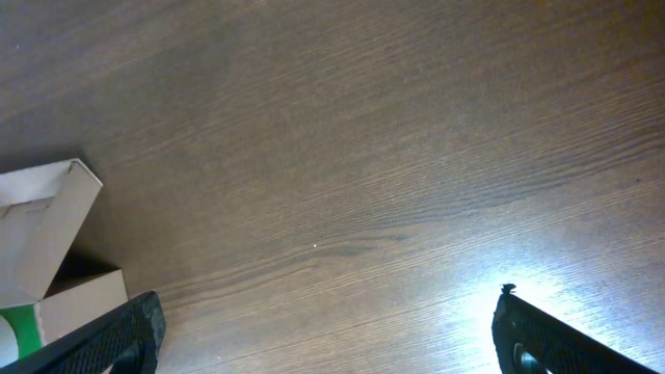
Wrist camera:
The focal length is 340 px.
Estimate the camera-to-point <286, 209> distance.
Close to 358 millimetres.
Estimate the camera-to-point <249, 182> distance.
Point <249, 182> sits about 361 millimetres away.
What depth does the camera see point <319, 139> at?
It's roughly 352 millimetres from the lens.
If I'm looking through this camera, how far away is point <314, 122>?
Depth: 351 millimetres.
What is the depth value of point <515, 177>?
334 millimetres, roughly.
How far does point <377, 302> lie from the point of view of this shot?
Depth: 353 millimetres.
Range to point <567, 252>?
Its depth is about 332 millimetres.
